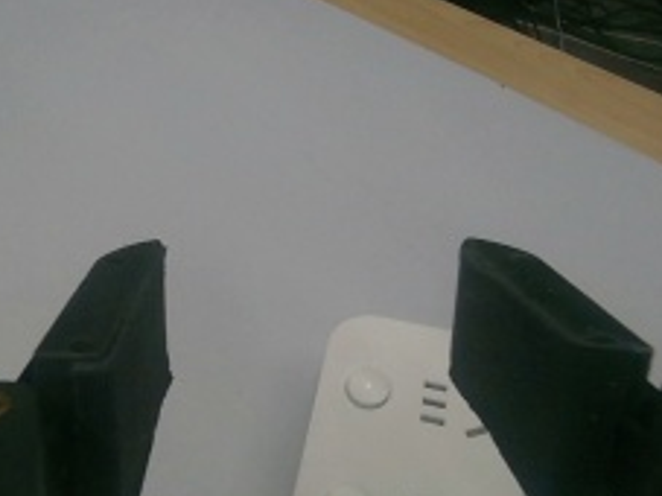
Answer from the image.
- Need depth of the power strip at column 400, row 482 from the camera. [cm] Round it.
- 19 cm, roughly.
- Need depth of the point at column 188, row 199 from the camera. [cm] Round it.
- 31 cm, roughly.
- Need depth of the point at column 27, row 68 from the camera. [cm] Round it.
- 37 cm, roughly.
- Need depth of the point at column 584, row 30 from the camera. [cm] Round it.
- 187 cm, roughly.
